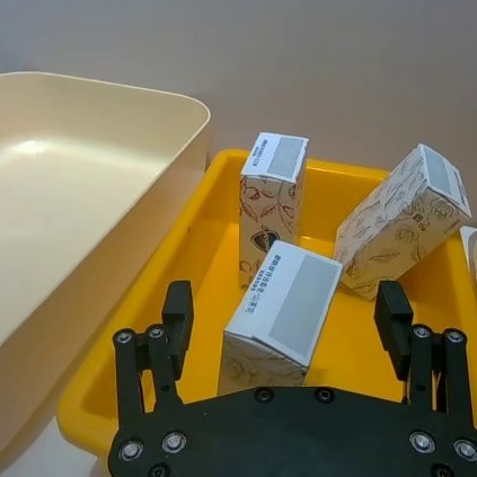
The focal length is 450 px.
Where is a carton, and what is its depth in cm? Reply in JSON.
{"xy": [417, 206], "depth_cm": 26.9}
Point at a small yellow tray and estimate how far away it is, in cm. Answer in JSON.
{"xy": [200, 250], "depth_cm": 31.0}
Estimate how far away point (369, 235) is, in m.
0.295
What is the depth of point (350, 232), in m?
0.328
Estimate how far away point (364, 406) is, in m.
0.117
